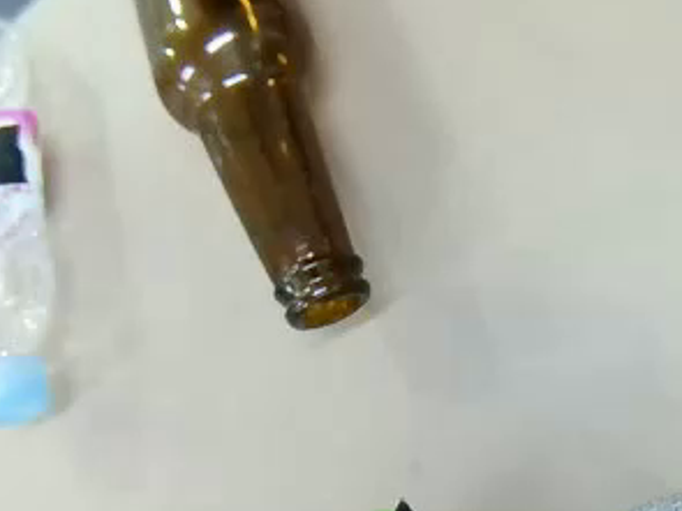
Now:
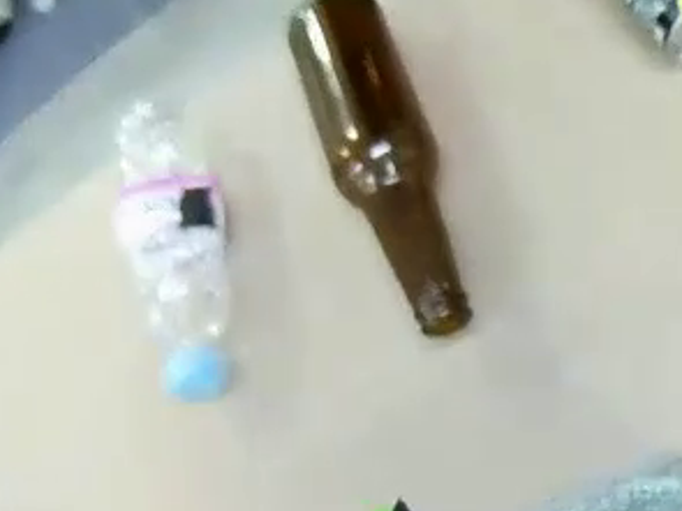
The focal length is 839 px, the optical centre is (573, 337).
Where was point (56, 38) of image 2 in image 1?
out of view
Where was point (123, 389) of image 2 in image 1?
out of view
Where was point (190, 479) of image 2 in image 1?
out of view
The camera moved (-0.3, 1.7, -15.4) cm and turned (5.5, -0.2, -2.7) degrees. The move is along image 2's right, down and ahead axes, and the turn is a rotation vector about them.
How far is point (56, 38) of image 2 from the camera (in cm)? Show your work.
In image 1: out of view, so can't triangulate
Depth by eye ≈ 137.5 cm
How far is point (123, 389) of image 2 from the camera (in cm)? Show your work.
In image 1: out of view, so can't triangulate
Depth by eye ≈ 41.2 cm
